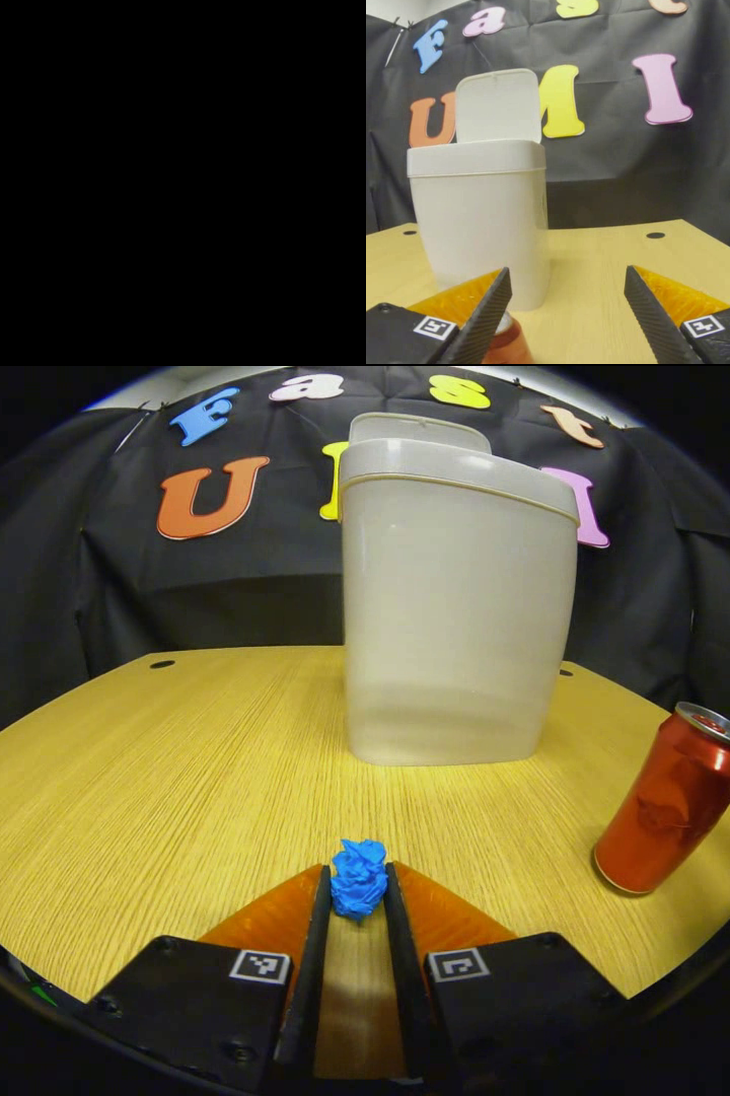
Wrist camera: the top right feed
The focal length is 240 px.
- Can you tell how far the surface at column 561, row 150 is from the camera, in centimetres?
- It's 79.6 centimetres away.
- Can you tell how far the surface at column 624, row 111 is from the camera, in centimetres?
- It's 72.1 centimetres away.
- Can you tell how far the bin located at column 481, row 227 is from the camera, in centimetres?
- It's 30.1 centimetres away.
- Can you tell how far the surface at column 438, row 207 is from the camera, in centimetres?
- It's 30.0 centimetres away.
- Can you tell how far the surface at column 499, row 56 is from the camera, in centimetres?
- It's 86.2 centimetres away.
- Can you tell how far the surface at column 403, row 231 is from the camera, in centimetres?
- It's 79.7 centimetres away.
